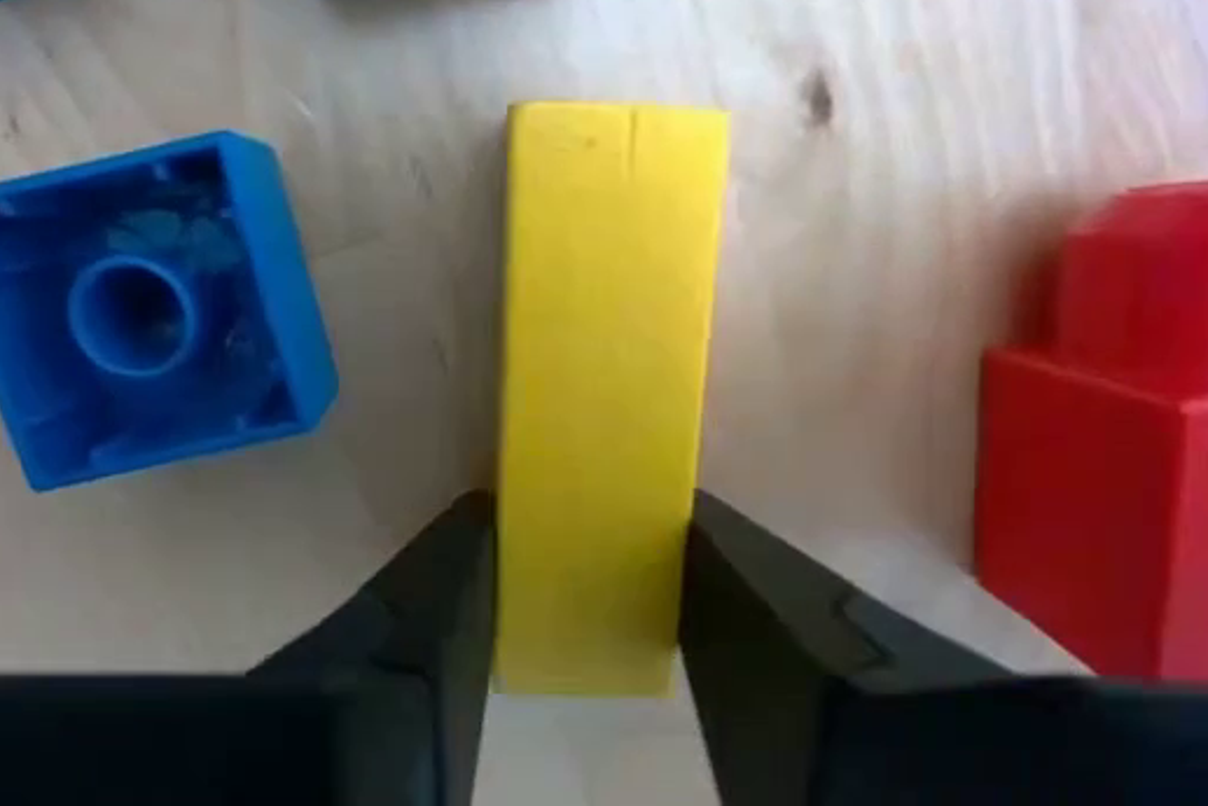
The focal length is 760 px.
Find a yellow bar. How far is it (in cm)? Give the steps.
Position in the image: (613, 316)
Edges: (597, 697), (619, 104)
Size in the image = sqrt((619 - 597)**2 + (697 - 104)**2) = 593 px
True size ~ 7.2 cm
Distance from the camera = focal length * true size / size in the image = 760 * 7.2 / 593 = 9.2 cm
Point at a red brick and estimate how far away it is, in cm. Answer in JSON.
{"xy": [1141, 433], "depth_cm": 8.1}
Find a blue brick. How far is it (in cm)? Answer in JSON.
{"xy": [132, 304], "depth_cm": 8.2}
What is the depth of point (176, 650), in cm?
10.8
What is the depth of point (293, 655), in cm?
6.2
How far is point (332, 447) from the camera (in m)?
0.102
